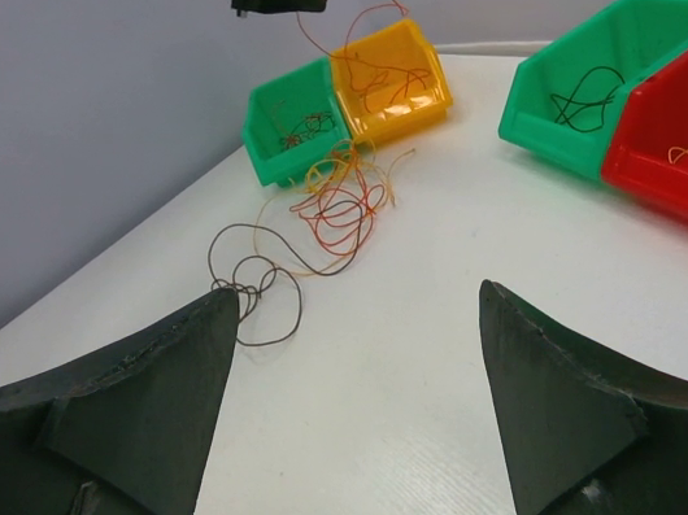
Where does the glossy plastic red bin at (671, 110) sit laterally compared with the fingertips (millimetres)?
226 mm to the right.
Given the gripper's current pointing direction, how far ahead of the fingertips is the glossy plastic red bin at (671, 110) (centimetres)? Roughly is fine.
23 cm.
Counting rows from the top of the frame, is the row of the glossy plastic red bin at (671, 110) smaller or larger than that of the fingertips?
Smaller.
